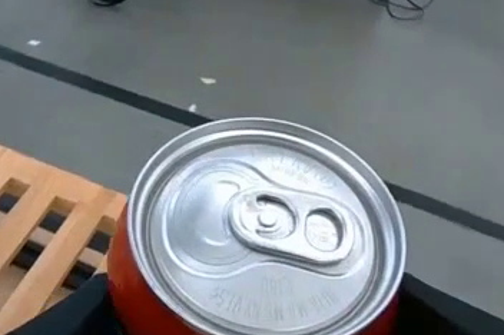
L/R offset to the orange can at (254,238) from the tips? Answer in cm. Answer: 0.3 to the left
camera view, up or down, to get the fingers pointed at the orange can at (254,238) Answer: up
